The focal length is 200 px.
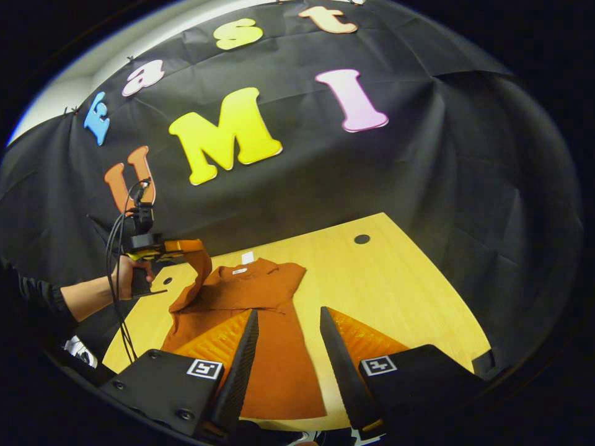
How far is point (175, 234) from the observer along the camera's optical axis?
739mm

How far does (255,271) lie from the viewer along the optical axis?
0.637m

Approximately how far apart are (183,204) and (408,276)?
80.5 cm

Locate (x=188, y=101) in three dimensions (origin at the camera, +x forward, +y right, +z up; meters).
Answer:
(0.521, -0.391, 0.518)

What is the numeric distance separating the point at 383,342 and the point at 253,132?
26.78 inches

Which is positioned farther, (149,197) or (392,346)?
(149,197)

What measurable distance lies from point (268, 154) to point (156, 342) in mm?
790

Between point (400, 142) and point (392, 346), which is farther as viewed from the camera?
point (400, 142)

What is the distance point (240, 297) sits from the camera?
525 mm

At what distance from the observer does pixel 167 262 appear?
33.96 inches

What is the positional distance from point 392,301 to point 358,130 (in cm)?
59.7

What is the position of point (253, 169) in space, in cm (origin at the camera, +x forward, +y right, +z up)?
(64.2, -14.6, 20.7)

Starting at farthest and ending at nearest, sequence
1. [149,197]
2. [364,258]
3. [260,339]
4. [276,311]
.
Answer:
[149,197], [364,258], [276,311], [260,339]

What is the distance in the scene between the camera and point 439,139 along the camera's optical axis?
0.590 metres

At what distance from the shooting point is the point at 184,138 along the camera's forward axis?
57.7cm

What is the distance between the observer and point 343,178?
67.8cm

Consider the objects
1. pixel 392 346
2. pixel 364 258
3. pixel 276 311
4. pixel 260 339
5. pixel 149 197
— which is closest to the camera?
pixel 392 346

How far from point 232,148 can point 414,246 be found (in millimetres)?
687

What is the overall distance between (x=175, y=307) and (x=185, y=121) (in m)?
0.761

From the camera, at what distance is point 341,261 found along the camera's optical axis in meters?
0.586

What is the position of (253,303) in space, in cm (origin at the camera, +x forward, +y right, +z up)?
(48.7, -11.7, -24.7)

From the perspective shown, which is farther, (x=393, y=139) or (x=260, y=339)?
(x=393, y=139)

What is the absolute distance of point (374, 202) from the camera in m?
0.735
